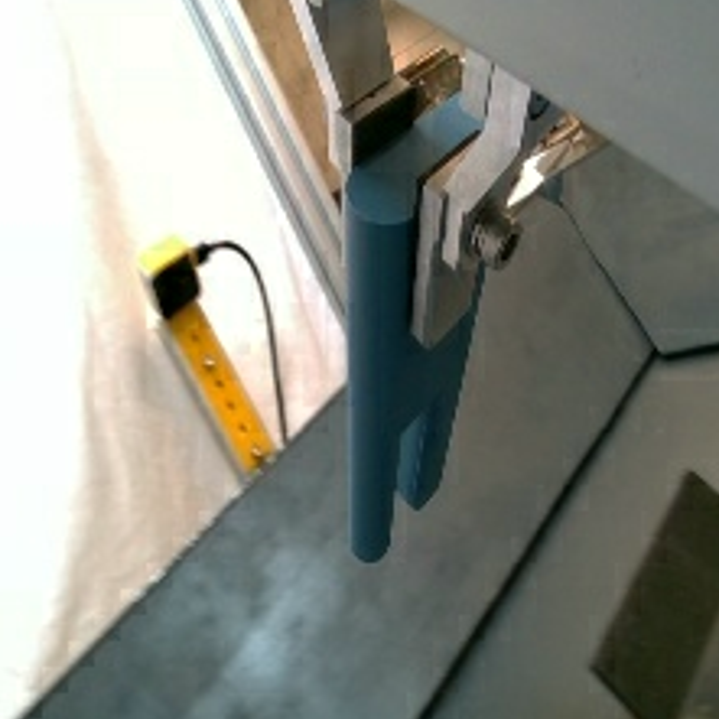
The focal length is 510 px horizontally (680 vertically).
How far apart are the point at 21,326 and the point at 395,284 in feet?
1.487

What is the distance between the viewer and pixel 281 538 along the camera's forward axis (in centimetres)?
41.3

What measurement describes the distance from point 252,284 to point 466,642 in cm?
35.4

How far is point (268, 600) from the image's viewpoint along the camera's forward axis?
38.5 cm

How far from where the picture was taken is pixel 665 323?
481 mm

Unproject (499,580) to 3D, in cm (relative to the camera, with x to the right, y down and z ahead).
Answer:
(10.6, 12.6, 38.0)

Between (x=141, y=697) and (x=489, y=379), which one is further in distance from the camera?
(x=489, y=379)

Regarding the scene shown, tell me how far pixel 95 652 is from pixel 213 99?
1.406 ft

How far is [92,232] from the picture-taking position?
1.633 ft

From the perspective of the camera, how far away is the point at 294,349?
1.899ft

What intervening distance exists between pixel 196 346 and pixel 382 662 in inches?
11.03

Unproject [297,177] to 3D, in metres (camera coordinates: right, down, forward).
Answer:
(-0.068, -0.150, 0.566)

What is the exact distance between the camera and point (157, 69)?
553 mm

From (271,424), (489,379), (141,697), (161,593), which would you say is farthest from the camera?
(271,424)

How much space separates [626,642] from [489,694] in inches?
4.18

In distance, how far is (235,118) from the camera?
0.578m

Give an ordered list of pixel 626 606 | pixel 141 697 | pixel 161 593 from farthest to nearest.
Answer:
pixel 161 593
pixel 141 697
pixel 626 606

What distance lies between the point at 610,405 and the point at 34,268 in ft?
1.760

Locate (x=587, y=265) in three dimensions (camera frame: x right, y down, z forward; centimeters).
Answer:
(25.6, -8.0, 56.8)

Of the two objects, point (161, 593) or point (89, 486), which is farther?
point (89, 486)

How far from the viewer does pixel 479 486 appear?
0.425 m

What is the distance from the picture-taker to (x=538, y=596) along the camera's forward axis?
0.361 m

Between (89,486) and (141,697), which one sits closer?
(141,697)
